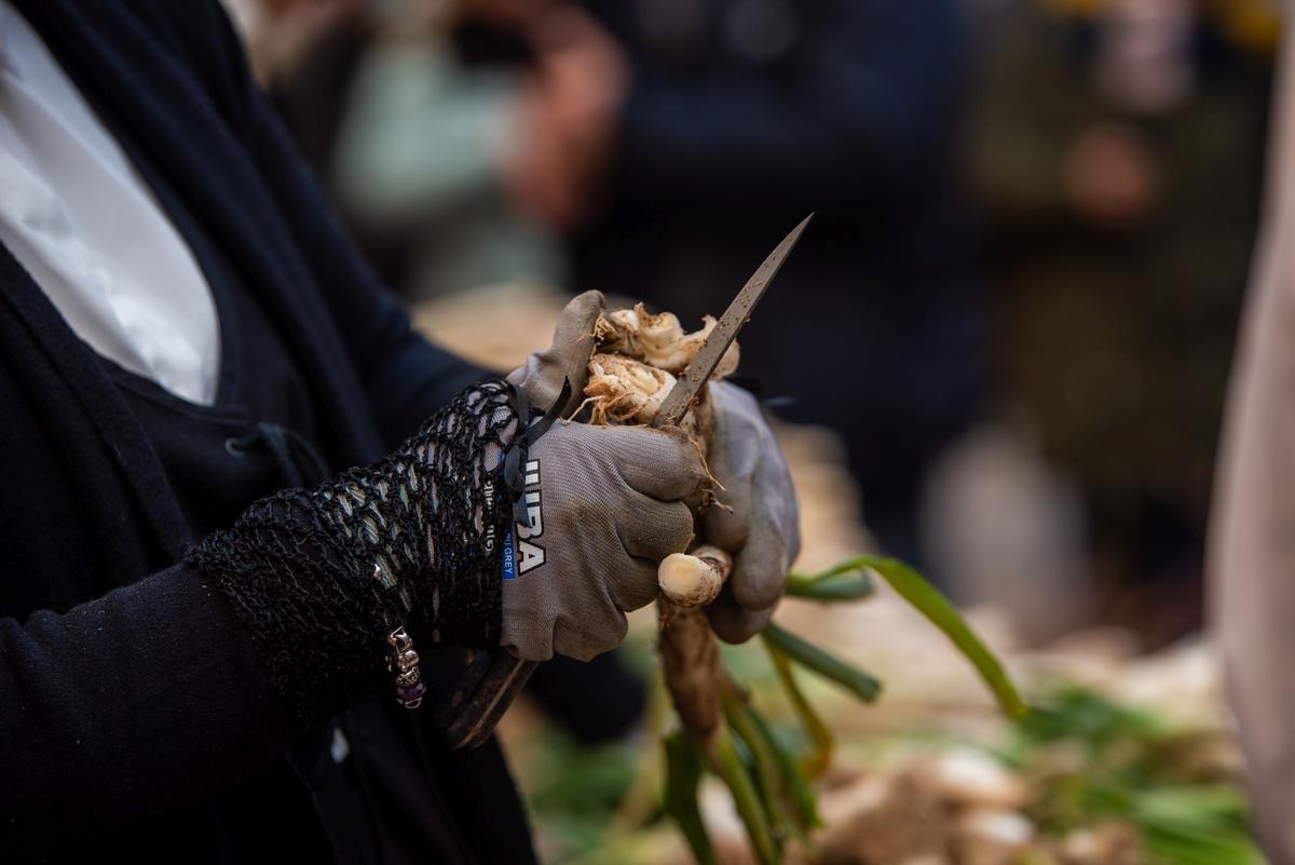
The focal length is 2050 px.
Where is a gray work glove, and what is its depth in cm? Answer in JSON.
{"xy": [591, 509], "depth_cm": 72.1}
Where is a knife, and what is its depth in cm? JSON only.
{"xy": [500, 664], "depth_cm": 76.5}
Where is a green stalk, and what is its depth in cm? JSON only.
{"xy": [946, 625], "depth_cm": 89.2}
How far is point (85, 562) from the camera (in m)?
0.748
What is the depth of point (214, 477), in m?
0.779
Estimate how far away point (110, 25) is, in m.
0.832
